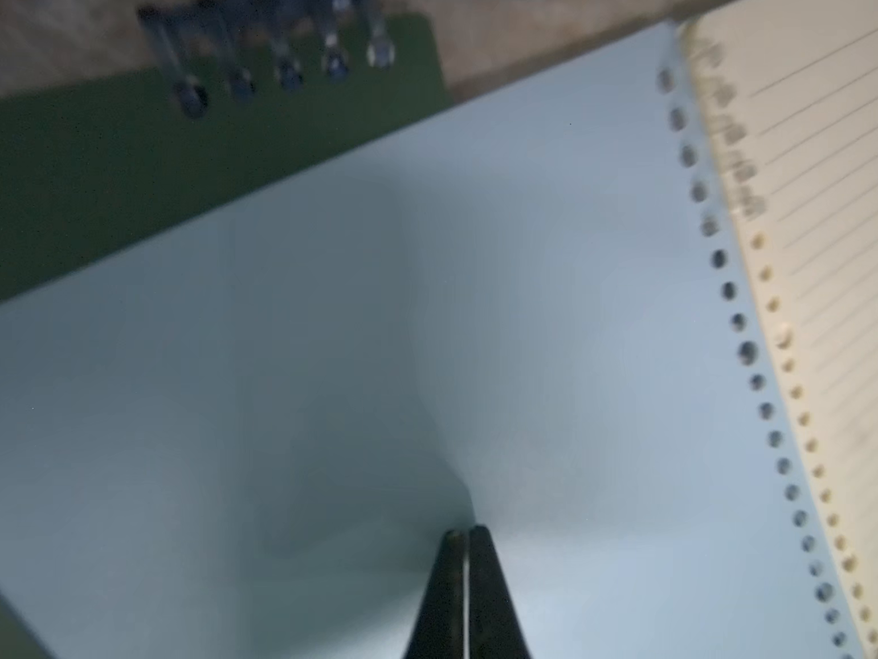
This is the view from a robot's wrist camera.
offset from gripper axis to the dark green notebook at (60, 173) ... left: 0.075 meters, up: 0.079 meters
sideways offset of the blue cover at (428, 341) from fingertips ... left: 0.009 meters
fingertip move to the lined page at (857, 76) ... right: 0.121 meters, up: 0.098 meters, forward: 0.075 meters
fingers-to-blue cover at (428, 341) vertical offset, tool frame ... up: 0.044 meters
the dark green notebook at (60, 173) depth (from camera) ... 0.070 meters
